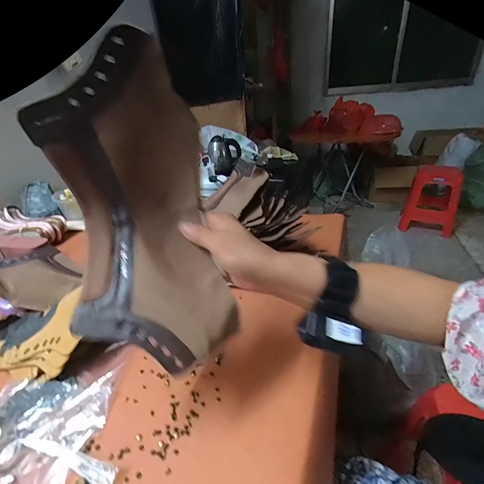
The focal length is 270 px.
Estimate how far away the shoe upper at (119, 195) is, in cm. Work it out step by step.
Edge pixels: (102, 40), (187, 368)
Physical size ≈ 33.0 cm
Size in pixels = √((187 − 102)² + (368 − 40)²) = 339 px
Distance from the camera = focal length × physical size / size in pixels = 270 × 33.0 / 339 = 26.3 cm
